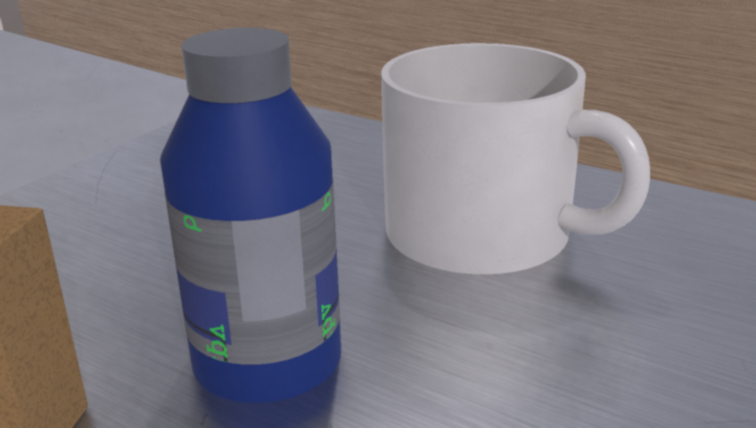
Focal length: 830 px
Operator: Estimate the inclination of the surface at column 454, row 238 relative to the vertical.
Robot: 1 deg
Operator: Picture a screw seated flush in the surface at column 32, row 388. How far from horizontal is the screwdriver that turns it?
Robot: 0 deg
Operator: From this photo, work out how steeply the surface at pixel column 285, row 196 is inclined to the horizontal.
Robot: 90 deg
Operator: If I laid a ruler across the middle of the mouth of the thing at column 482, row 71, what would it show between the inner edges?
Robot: 7.4 cm
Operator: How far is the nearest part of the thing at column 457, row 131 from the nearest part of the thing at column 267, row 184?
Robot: 5.5 cm
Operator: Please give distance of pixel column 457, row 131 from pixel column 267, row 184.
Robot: 9.6 cm
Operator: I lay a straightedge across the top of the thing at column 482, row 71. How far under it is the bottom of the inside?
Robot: 6.8 cm
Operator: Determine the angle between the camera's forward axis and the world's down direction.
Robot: 63 deg
